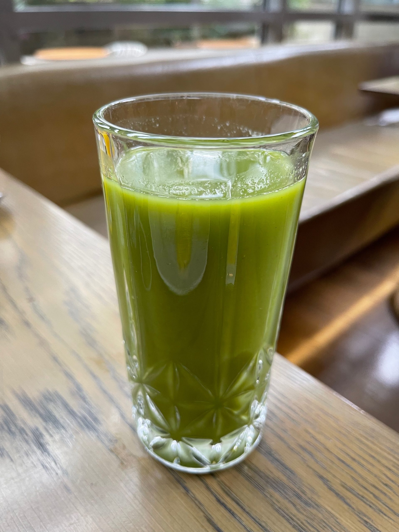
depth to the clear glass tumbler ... 247 mm
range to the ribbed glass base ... 284 mm
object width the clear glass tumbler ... 70 mm
